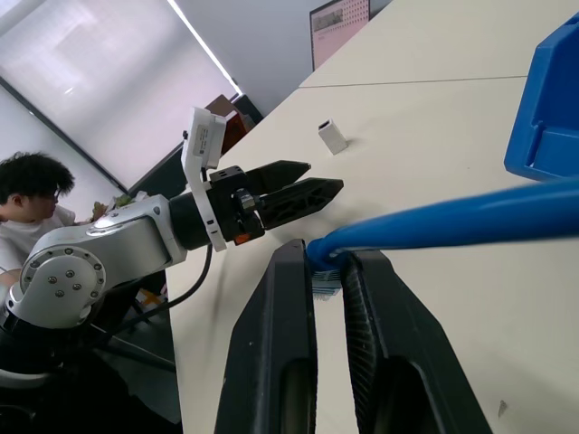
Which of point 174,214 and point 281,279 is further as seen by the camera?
point 174,214

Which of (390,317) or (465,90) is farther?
(465,90)

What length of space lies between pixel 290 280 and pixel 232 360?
0.064ft

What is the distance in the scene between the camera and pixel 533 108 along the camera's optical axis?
0.525ft

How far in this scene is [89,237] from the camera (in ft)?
0.84

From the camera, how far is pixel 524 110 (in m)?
0.16

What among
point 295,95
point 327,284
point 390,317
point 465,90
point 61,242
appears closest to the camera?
point 390,317

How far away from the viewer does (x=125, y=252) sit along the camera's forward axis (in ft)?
0.86

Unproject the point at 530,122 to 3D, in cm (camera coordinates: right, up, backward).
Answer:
(11.2, 4.3, -16.1)

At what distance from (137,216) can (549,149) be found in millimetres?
254

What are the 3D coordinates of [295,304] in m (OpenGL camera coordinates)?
(0.002, -0.017, -0.068)

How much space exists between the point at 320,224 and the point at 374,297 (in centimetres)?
25.4

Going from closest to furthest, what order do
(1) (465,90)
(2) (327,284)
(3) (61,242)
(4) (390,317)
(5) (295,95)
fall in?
(4) (390,317)
(2) (327,284)
(3) (61,242)
(1) (465,90)
(5) (295,95)

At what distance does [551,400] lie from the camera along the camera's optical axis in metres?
0.14

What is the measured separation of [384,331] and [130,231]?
23.7 cm

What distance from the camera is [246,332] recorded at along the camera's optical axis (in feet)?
0.22

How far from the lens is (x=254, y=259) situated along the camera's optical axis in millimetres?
354

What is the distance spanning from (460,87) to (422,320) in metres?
0.35

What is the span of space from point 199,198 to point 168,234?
0.130ft

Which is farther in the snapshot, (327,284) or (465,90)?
(465,90)

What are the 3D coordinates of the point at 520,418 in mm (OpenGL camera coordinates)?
(96, -82, -144)

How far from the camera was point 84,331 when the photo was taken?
0.28 metres

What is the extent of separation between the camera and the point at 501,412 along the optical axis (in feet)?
0.48
